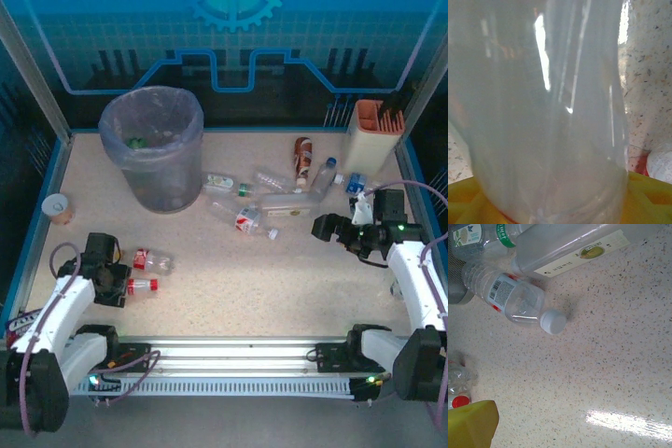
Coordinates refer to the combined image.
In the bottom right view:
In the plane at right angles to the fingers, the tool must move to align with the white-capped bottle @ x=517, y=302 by 4 in to the left and 0 in up.
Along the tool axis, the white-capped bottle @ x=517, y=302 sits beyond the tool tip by 7 in.
